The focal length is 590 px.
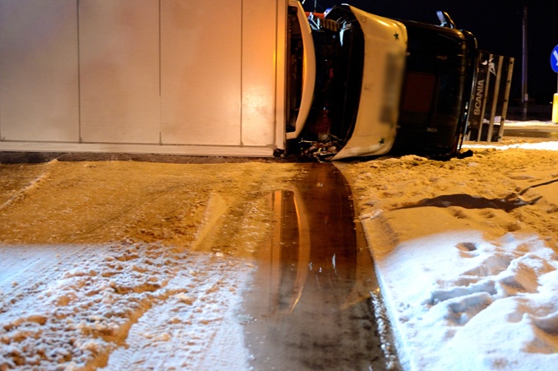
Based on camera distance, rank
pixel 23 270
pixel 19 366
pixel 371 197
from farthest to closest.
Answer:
1. pixel 371 197
2. pixel 23 270
3. pixel 19 366

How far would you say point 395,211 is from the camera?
6.58 meters

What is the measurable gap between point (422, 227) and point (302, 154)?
5.29 m

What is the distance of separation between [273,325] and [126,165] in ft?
20.6

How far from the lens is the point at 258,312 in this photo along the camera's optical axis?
399cm

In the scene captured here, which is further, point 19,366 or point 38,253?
point 38,253

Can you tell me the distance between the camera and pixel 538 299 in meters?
3.66

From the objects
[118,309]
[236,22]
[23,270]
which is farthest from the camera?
[236,22]

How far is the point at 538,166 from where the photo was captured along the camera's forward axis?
9053 mm

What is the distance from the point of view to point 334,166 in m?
10.3

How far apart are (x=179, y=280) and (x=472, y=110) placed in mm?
10355

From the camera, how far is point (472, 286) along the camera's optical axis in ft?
13.0

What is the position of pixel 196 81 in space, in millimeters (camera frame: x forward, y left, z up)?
(9482, 1318, 1659)

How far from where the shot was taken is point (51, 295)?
3.96 meters

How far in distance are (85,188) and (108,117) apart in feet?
7.51

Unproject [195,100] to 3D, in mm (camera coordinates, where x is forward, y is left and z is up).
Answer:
(9549, 1340, 1372)

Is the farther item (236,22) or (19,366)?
(236,22)

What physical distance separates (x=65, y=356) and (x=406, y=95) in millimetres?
8167

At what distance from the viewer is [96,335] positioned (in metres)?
3.43

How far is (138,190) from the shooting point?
7.64 m

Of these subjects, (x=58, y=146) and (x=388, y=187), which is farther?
(x=58, y=146)

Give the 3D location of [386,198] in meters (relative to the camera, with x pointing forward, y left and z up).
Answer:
(7.41, -1.35, -0.16)

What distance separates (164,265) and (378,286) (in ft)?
5.55
